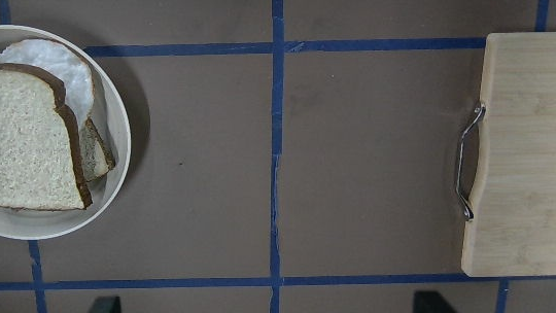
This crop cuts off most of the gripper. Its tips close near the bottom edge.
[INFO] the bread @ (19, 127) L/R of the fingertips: Left.
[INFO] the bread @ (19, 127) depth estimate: 415 mm.
